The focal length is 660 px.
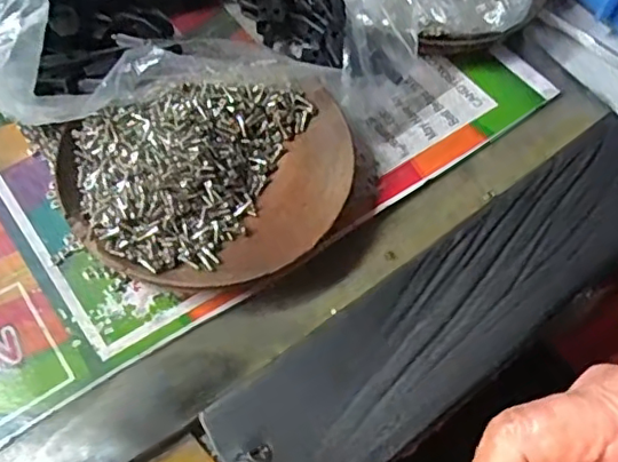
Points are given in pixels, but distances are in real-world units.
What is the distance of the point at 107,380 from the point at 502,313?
0.15 meters

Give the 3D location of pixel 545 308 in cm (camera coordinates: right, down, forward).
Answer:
(9.0, 2.9, 24.9)

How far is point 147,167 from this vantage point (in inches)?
9.89

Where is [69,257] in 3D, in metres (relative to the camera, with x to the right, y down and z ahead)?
(-0.093, 0.010, 0.254)

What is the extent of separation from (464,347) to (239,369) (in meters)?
0.08

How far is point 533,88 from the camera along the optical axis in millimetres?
314

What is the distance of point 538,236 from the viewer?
268mm

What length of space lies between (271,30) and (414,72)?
2.79 inches

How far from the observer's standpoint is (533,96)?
312 millimetres

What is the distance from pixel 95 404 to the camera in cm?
22.3

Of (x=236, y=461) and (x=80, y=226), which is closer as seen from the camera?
(x=236, y=461)

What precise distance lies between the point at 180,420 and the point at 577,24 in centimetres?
28.0

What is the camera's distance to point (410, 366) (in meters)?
0.23

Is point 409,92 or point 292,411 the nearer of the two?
point 292,411

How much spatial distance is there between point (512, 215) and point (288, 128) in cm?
10.0

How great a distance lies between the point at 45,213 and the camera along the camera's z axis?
26.3 cm

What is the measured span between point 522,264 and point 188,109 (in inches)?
5.77

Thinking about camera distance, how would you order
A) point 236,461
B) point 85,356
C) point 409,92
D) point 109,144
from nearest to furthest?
point 236,461 < point 85,356 < point 109,144 < point 409,92

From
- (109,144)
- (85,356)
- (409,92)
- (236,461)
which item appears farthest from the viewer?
(409,92)

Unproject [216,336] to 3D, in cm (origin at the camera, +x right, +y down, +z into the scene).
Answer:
(-3.4, 3.9, 24.2)

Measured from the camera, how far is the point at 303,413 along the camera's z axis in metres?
0.22

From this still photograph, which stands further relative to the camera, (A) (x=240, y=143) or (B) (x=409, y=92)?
(B) (x=409, y=92)

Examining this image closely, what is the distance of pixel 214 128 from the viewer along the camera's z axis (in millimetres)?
265
